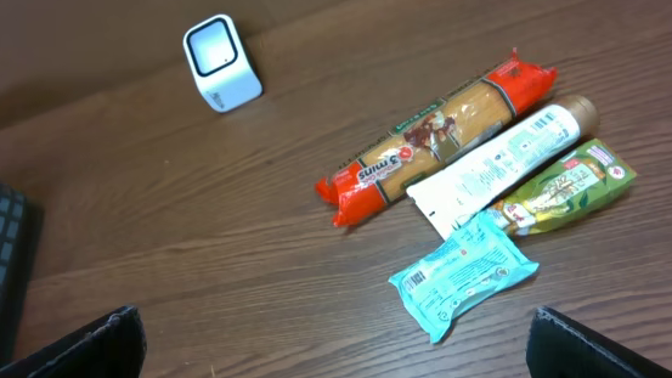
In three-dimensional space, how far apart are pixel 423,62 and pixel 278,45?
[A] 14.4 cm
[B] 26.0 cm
B
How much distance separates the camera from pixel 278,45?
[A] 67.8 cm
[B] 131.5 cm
A
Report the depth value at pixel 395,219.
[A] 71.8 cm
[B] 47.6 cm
B
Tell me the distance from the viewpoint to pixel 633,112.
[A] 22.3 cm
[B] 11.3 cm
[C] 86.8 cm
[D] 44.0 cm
D
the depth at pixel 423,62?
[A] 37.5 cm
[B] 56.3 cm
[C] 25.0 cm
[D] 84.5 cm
B
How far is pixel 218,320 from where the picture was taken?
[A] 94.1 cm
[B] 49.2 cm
B
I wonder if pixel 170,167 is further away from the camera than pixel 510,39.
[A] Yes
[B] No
A
